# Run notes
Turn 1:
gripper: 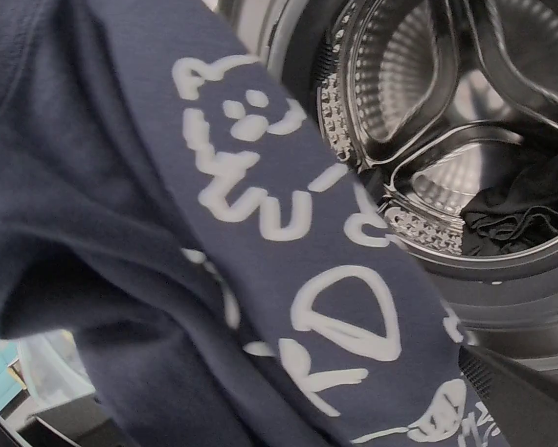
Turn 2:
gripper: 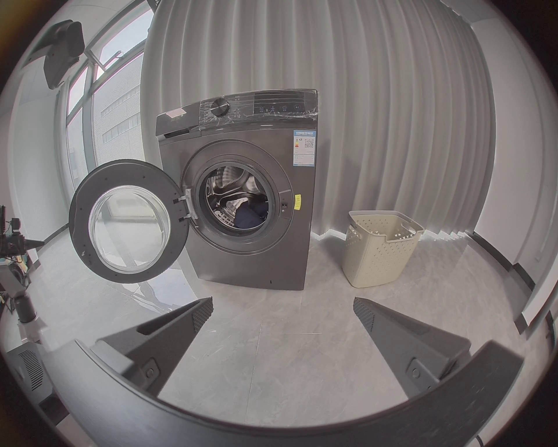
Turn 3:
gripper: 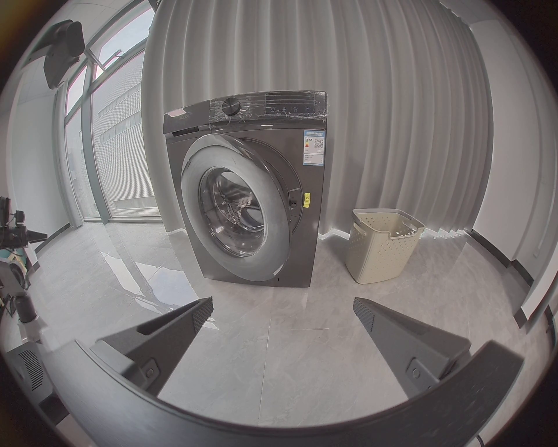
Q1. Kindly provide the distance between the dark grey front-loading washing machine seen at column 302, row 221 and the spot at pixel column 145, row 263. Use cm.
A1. Just about 114 centimetres.

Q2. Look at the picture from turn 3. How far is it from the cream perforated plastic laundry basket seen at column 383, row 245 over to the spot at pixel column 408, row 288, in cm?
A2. That's roughly 38 centimetres.

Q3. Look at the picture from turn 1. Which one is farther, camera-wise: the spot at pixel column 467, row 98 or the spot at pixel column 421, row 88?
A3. the spot at pixel column 421, row 88

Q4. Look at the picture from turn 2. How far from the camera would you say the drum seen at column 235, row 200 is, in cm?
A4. Roughly 82 centimetres from the viewpoint.

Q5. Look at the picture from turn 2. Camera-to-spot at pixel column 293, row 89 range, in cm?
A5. I'd estimate 35 centimetres.

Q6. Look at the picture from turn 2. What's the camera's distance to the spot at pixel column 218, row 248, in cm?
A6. Its depth is about 64 centimetres.

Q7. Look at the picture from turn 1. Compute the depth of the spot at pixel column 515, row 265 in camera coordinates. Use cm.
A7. The spot at pixel column 515, row 265 sits about 18 centimetres away.

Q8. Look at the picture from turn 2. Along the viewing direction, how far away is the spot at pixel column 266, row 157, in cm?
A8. I'd say 45 centimetres.

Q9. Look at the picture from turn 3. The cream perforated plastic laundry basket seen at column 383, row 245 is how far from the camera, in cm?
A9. It's roughly 60 centimetres from the lens.

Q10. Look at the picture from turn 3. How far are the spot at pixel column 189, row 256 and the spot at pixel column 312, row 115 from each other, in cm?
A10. It's about 109 centimetres.

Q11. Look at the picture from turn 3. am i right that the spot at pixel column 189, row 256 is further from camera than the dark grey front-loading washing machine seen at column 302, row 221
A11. yes

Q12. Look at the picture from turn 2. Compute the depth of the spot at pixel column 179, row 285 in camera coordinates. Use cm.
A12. I'd estimate 73 centimetres.

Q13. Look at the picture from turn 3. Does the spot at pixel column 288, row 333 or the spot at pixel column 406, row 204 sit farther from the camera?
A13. Probably the spot at pixel column 406, row 204.

